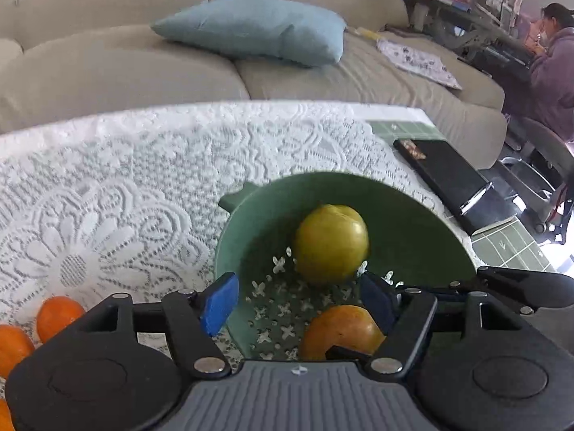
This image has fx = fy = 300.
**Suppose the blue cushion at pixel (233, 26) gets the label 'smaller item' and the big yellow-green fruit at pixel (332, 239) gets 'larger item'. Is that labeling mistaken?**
Yes

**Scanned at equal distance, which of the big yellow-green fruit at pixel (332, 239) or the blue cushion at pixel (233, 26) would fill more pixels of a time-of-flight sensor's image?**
The blue cushion

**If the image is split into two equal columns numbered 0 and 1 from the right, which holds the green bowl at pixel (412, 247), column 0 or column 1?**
Column 0

